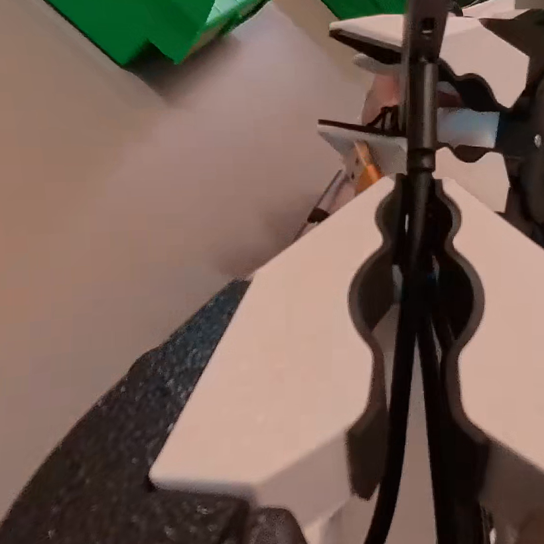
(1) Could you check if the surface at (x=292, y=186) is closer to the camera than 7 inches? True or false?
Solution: false
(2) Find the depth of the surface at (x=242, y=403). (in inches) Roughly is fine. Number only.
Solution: 3
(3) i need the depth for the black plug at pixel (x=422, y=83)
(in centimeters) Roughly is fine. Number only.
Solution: 12
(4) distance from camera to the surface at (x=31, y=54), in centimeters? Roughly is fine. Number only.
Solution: 27
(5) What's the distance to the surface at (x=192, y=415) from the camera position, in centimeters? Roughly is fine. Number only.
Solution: 8
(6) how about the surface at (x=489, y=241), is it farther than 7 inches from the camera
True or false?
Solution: false
